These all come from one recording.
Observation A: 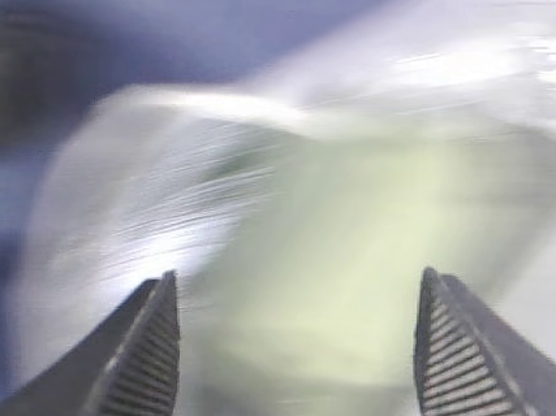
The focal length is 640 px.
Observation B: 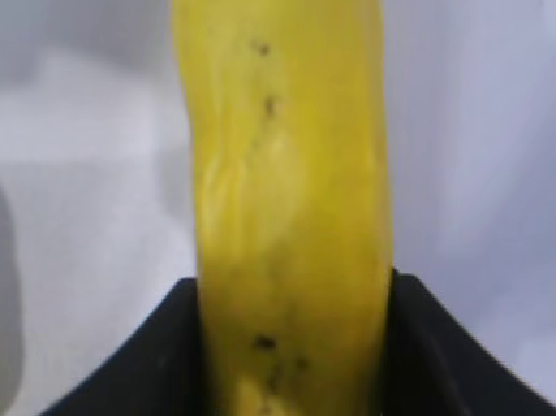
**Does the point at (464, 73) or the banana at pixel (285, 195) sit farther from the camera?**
the point at (464, 73)

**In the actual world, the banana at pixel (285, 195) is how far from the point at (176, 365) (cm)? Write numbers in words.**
three centimetres

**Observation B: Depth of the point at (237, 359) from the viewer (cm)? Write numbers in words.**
nine centimetres

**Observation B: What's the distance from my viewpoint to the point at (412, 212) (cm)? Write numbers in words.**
thirteen centimetres

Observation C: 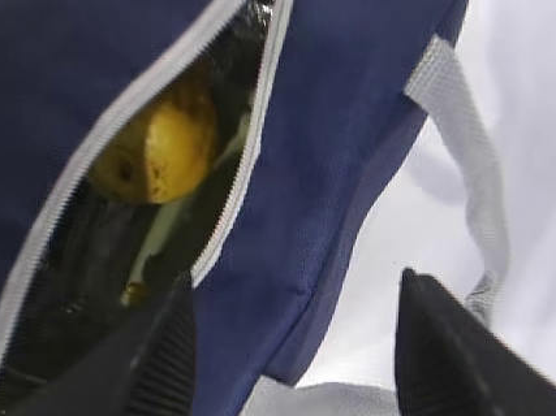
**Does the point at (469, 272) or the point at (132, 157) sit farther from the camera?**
the point at (469, 272)

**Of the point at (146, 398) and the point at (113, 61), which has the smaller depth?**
the point at (146, 398)

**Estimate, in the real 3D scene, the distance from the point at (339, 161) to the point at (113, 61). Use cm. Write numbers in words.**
seven centimetres

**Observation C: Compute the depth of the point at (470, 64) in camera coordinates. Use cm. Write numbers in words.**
forty-one centimetres

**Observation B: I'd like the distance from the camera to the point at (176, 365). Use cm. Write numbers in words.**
nine centimetres

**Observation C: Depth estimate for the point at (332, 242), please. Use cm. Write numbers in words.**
eighteen centimetres

